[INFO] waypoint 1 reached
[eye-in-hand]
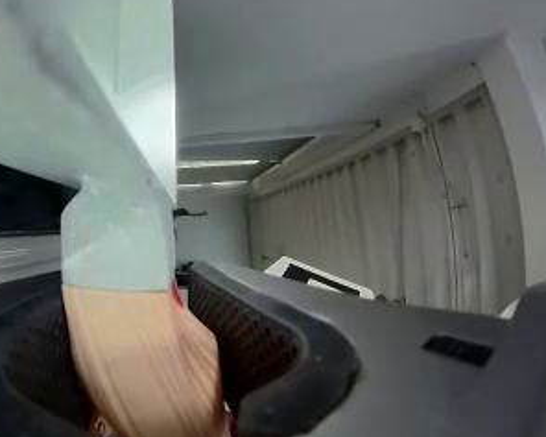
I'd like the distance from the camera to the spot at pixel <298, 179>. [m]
3.83
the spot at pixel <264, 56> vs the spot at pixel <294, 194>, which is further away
spot at pixel <294, 194>
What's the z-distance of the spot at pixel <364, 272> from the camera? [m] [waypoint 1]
3.03
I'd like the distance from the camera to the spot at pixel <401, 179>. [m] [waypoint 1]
2.46
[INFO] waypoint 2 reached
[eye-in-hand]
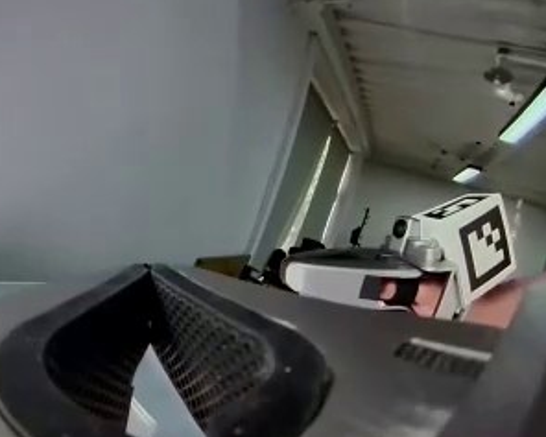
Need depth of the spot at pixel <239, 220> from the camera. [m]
1.76
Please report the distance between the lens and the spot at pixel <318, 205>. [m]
4.19
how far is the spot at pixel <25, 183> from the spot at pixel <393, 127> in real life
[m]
4.39
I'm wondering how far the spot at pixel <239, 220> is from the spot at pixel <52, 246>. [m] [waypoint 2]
1.16
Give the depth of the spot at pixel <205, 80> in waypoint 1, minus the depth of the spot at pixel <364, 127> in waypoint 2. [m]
-3.13
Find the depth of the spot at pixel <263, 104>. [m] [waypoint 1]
1.39
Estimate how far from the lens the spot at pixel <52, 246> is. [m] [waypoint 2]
0.70
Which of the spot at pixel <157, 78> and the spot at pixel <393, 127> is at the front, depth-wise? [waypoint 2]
spot at pixel <157, 78>
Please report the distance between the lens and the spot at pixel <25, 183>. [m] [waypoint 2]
0.54
